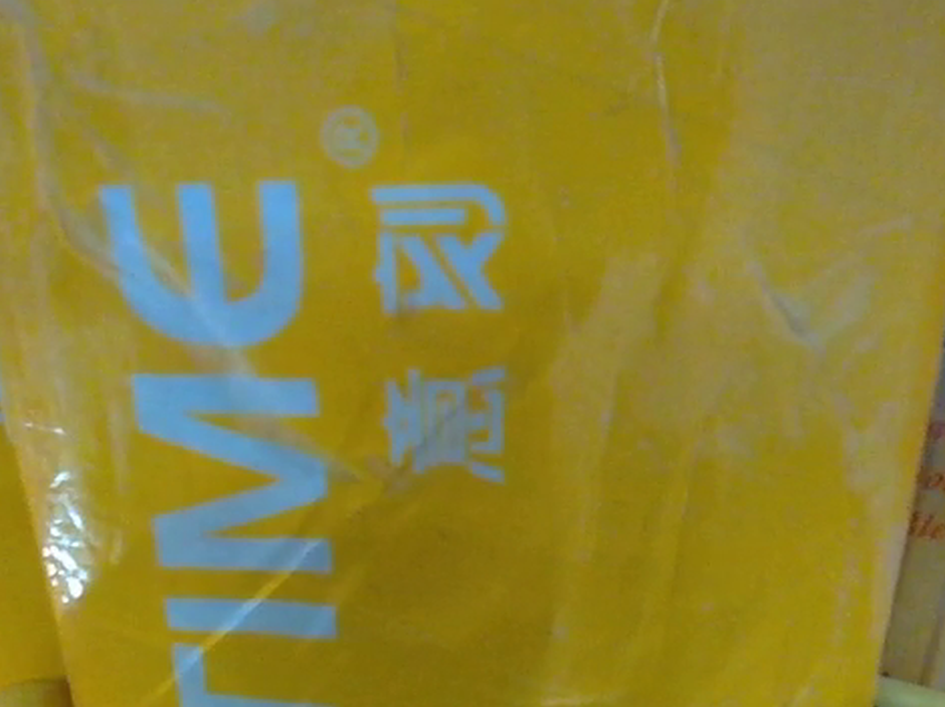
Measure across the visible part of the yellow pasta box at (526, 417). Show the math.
Real size ≈ 7.7 cm
Endpoints: (15, 417), (921, 417)
Apparent size = 921 − 15 = 906 px
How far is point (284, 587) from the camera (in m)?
0.067
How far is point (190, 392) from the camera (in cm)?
6.3
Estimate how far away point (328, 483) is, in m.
0.064
